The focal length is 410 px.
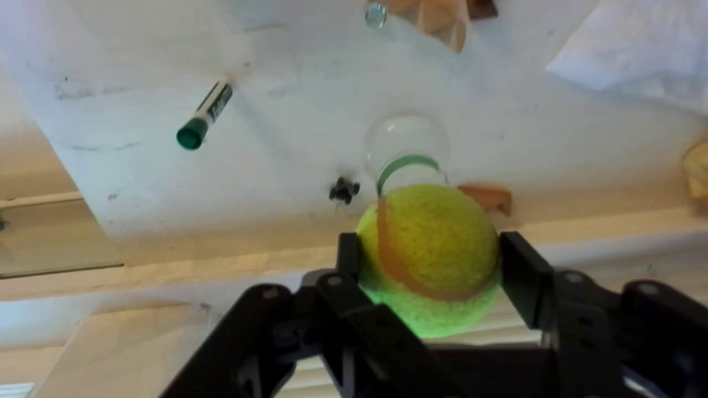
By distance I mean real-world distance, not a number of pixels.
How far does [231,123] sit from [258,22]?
0.342 feet

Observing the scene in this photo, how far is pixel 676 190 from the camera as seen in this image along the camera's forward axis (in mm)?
484

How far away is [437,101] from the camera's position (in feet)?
1.346

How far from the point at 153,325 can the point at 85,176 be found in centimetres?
18.1

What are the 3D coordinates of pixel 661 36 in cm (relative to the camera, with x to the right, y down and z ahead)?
(28.0, -15.2, 37.3)

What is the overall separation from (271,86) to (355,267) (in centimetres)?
30.3

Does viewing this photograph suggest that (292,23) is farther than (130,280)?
No

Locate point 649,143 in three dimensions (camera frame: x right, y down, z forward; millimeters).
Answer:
(320, -64, 446)

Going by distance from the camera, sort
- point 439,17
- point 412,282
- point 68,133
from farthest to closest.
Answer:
point 68,133 → point 439,17 → point 412,282

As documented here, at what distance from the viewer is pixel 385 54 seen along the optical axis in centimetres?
38.1

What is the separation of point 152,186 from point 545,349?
45.4 centimetres

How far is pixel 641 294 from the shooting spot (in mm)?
113

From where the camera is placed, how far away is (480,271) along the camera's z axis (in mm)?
147

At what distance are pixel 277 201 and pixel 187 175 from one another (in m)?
0.102

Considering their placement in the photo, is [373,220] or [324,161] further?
[324,161]

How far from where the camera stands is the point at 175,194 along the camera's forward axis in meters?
0.463

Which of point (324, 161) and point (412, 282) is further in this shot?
point (324, 161)

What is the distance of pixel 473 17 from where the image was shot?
14.15 inches

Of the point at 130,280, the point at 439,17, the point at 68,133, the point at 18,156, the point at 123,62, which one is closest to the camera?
the point at 439,17

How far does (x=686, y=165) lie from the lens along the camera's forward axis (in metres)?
0.458

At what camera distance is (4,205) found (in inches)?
27.45

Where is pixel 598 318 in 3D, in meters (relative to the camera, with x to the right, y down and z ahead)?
(0.058, 0.028, 0.097)

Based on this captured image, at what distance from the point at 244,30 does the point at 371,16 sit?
0.115 m
